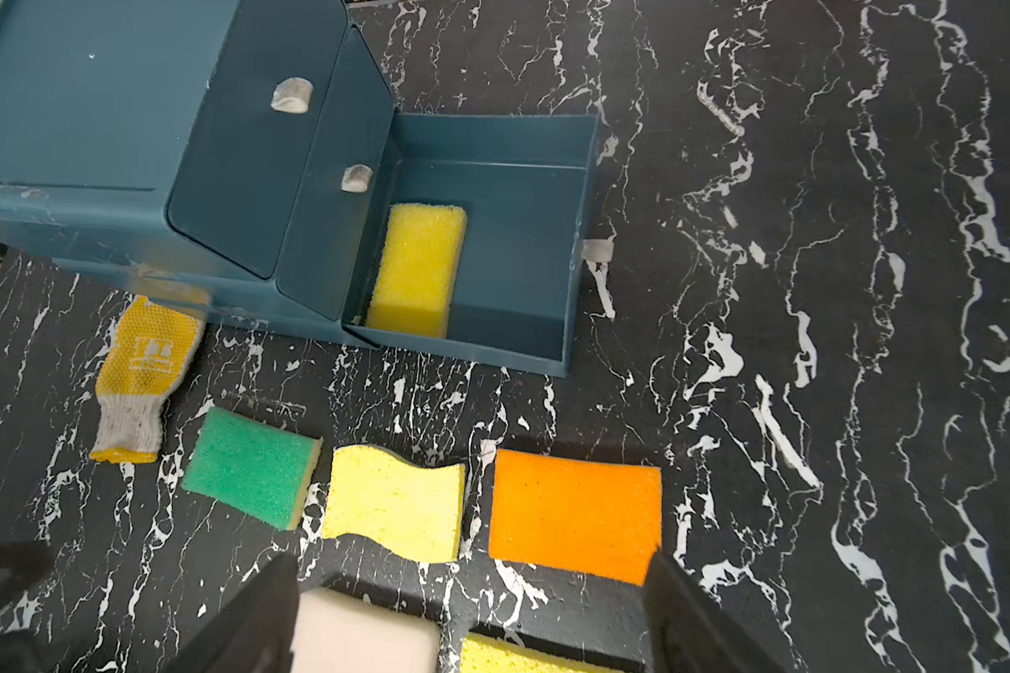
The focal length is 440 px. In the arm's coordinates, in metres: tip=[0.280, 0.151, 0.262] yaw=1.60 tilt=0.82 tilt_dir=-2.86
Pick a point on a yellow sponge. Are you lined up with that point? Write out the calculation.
Yellow sponge: at (416, 270)
Going straight down, the gripper lands at: (560, 512)
Offset right in the image: about -0.113 m
Offset up in the image: about 0.182 m
Image right, in the arm's axes = (cos(yaw), sin(yaw)) = (cos(1.60), sin(1.60)) = (-0.029, 1.000)
Image up, in the arm's axes = (-sin(yaw), cos(yaw)) = (-1.000, -0.029)
Move = offset right * image right + offset up * image up = -0.113 * (-0.029, 1.000) + 0.182 * (-1.000, -0.029) = (-0.179, -0.118) m
Goal = tip + move = (0.280, 0.151) + (-0.179, -0.118) = (0.101, 0.033) m
Distance to move = sqrt((-0.179)^2 + (-0.118)^2) = 0.214 m
Lined up (within 0.02 m)? 0.214 >= 0.02, so no
